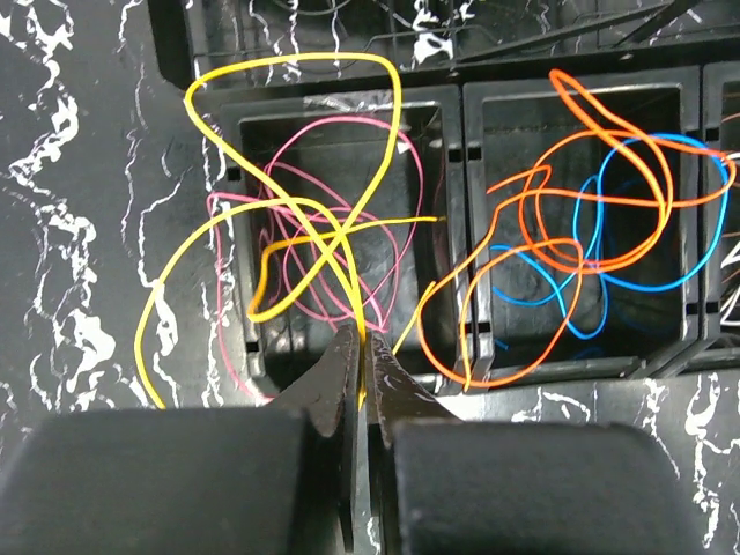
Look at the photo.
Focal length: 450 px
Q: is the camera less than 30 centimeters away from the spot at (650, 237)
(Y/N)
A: Y
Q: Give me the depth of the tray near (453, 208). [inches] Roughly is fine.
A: Roughly 9 inches from the viewpoint.
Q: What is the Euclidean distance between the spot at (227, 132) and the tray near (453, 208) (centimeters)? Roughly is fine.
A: The distance is about 12 centimeters.
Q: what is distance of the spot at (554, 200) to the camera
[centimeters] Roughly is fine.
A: Maybe 30 centimeters.
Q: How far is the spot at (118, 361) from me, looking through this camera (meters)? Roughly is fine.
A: Depth: 0.31 meters.
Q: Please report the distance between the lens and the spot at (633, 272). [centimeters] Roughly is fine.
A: It's about 27 centimeters away.
